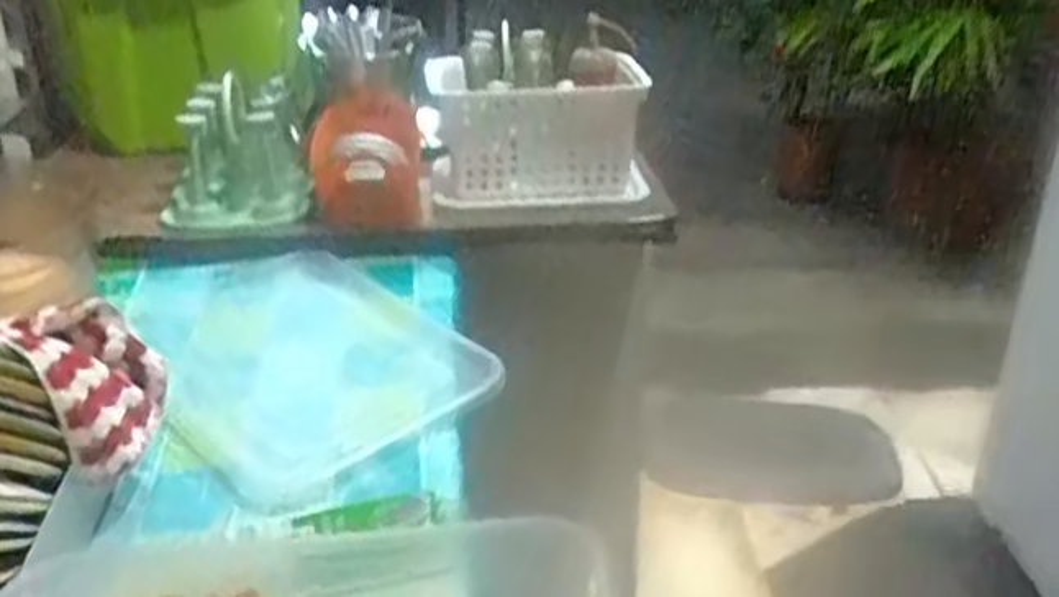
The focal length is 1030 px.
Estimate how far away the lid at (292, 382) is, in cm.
97.6
